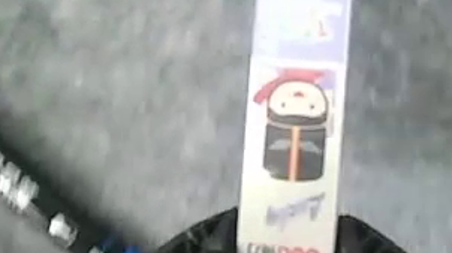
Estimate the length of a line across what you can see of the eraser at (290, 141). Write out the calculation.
True size ≈ 1.7 cm
Edges: (246, 138), (341, 145)
Apparent size = √((341 − 246)² + (145 − 138)²) = 95 px
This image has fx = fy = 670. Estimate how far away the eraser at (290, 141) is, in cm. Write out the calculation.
Depth = focal length × true size ÷ apparent size = 670 × 1.7 ÷ 95 = 12.0 cm
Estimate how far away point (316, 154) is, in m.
0.119
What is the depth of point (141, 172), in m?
0.159
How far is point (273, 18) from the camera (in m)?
0.119
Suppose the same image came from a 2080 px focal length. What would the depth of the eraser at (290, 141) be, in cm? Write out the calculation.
Depth = focal length × true size ÷ apparent size = 2080 × 1.7 ÷ 95 = 37.2 cm
